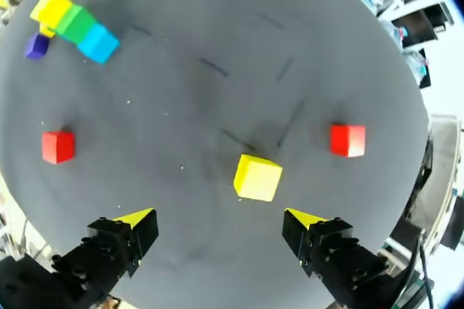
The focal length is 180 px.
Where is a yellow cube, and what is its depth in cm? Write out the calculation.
Location: (257, 178)
Endpoints: (252, 198), (262, 159)
Size in pixels = √((262 − 252)² + (198 − 159)²) = 40 px
Actual size ≈ 3.1 cm
Depth = focal length × actual size / size in pixels = 180 × 3.1 / 40 = 13.9 cm
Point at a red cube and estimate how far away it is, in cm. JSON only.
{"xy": [347, 143], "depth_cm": 14.2}
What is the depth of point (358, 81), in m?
0.16
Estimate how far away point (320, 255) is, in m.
0.06
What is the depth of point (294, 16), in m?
0.15
